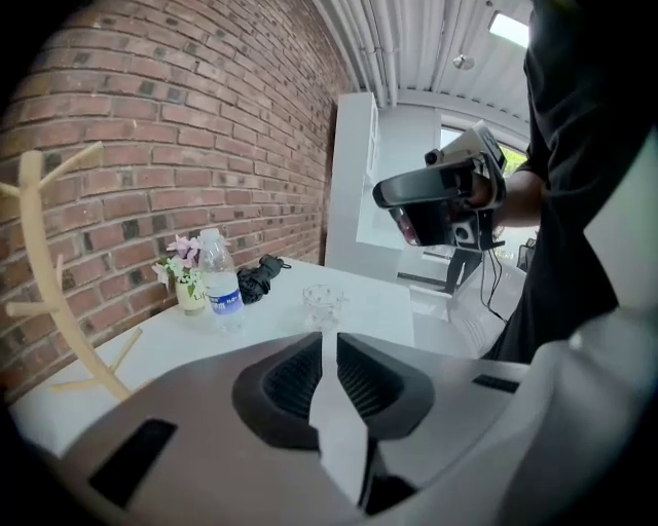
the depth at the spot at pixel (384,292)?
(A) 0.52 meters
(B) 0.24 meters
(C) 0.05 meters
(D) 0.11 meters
A
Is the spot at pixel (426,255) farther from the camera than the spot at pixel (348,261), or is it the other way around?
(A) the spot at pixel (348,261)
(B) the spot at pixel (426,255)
B
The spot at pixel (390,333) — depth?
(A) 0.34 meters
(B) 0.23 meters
A
